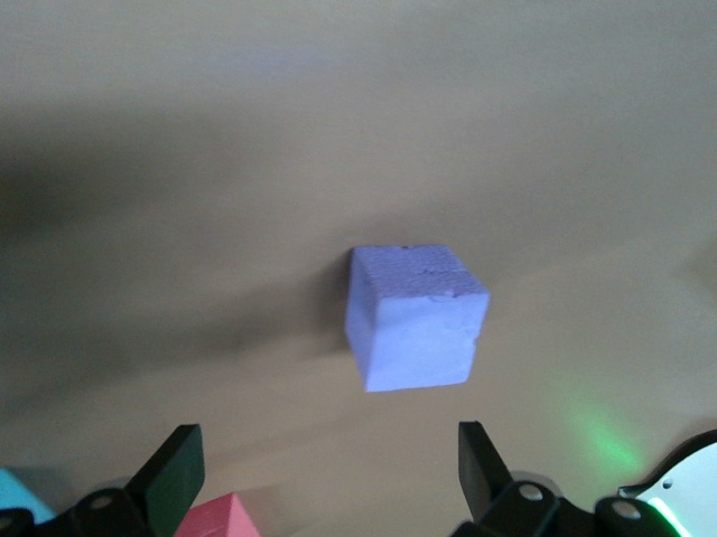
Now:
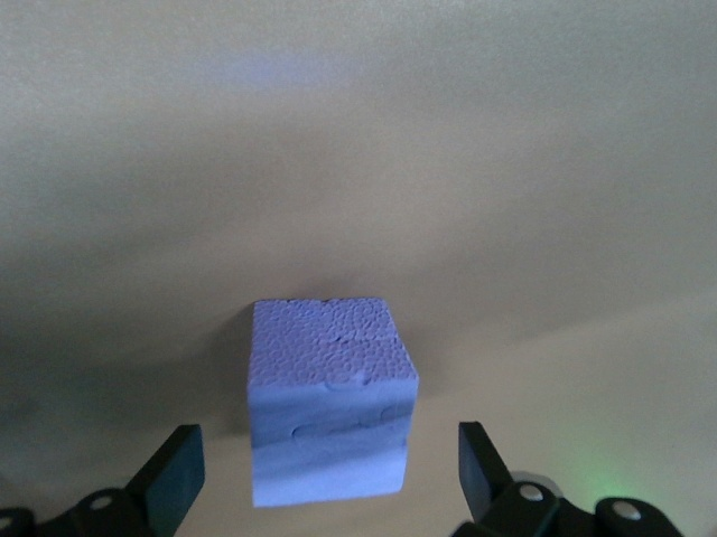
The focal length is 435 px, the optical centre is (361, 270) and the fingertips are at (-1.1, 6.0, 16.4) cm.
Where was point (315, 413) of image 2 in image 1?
[420, 318]
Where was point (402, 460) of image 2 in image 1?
[471, 357]
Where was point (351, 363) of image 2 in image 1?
[441, 284]
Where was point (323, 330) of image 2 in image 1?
[412, 265]
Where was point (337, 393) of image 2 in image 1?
[436, 303]
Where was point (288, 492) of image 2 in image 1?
[391, 381]
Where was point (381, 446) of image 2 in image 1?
[459, 345]
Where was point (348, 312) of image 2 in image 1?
[425, 254]
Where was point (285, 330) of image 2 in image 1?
[386, 265]
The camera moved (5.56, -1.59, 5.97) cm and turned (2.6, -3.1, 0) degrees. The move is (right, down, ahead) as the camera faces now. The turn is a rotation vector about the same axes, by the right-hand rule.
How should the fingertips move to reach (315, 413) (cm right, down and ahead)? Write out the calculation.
Same point in image 1: (420, 318)
Lens distortion: small
Corrected for the turn = (420, 318) rotated by (-2.6, 3.1, 0) degrees = (445, 339)
Shift in x = 445 - 315 = 130 px
Pixels from centre = 445 - 361 = 84 px
Depth = (focal length · move right - pixels from centre · move ahead) / shift = (435 · 5.56 - 84 · 5.97) / 130 = (2418.6 - 501.48) / 130 = 1917.12 / 130 = 14.7 cm
Right of the camera = (x - centre x) · depth / focal length = (315 - 361) · 14.7 / 435 = -1.6 cm
Down from the camera = (y - centre y) · depth / focal length = (413 - 270) · 14.7 / 435 = 4.8 cm
From the fingertips = (right, down, depth) - fingertips = (-1.6, 4.8, 14.7) - (-1.1, 6.0, 16.4) = (-0.5, -1.2, -1.7) cm
Would closing now pinch that exact spot? maybe
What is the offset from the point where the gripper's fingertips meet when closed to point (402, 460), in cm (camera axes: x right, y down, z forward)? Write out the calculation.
Same point in image 1: (471, 357)
Lens distortion: small
Corrected for the turn = (471, 357) rotated by (-2.6, 3.1, 0) degrees = (498, 379)
Shift in x = 498 - 402 = 96 px
Pixels from centre = 498 - 361 = 137 px
Depth = (focal length · move right - pixels from centre · move ahead) / shift = (435 · 5.56 - 137 · 5.97) / 96 = (2418.6 - 817.89) / 96 = 1600.71 / 96 = 16.7 cm
Right of the camera = (x - centre x) · depth / focal length = (402 - 361) · 16.7 / 435 = 1.6 cm
Down from the camera = (y - centre y) · depth / focal length = (460 - 270) · 16.7 / 435 = 7.3 cm
From the fingertips = (right, down, depth) - fingertips = (1.6, 7.3, 16.7) - (-1.1, 6.0, 16.4) = (2.7, 1.3, 0.3) cm
Would closing now pinch that exact spot? maybe
